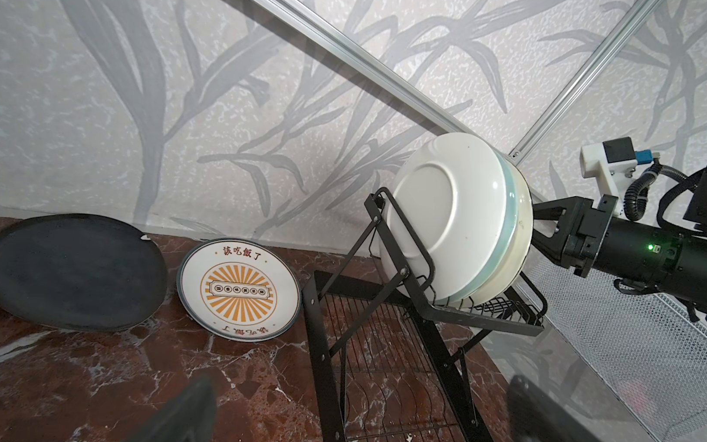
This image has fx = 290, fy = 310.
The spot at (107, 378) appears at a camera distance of 12.9 inches.
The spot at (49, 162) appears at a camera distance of 16.3 inches.
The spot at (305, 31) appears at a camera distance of 15.9 inches.
